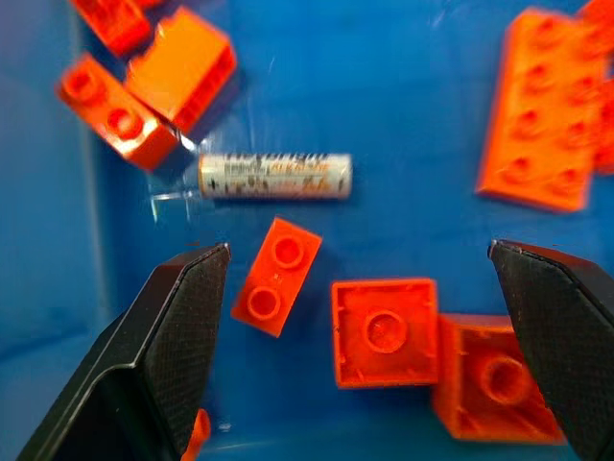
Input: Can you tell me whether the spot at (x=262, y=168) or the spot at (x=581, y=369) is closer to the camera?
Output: The spot at (x=581, y=369)
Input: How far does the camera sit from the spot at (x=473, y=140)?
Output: Roughly 13.8 centimeters
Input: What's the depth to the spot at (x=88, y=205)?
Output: Roughly 12.1 centimeters
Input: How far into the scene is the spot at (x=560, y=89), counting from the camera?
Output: Roughly 13.1 centimeters
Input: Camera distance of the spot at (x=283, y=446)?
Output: Roughly 11.9 centimeters
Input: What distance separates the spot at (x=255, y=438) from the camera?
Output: Roughly 11.9 centimeters
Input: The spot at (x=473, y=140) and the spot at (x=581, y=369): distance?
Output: Roughly 9.1 centimeters
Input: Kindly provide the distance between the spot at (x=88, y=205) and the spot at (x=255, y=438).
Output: Roughly 9.2 centimeters
